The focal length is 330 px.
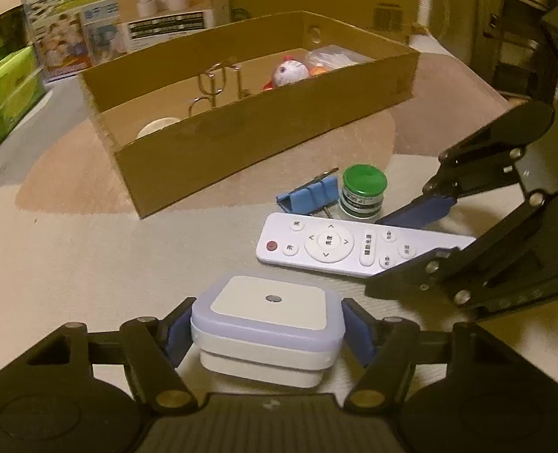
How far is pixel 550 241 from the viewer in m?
0.105

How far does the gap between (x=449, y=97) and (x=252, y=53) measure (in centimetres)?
28.4

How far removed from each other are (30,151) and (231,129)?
279 millimetres

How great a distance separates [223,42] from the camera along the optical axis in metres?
0.394

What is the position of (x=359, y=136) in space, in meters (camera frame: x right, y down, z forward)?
(0.078, -0.087, 0.307)

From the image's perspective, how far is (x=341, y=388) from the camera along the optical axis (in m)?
0.156

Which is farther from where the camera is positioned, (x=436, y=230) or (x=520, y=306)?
(x=436, y=230)

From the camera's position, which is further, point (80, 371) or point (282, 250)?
point (282, 250)

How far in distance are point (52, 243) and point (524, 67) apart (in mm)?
1470

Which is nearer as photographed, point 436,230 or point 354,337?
point 354,337

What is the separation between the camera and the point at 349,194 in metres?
0.216

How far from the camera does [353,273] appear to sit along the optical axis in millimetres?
191

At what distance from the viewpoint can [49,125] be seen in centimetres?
35.3

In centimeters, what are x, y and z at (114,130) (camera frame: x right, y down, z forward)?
(-18.2, -10.7, 32.5)

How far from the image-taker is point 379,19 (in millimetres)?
480

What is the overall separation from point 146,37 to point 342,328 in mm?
441

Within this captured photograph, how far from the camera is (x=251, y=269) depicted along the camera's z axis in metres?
0.209
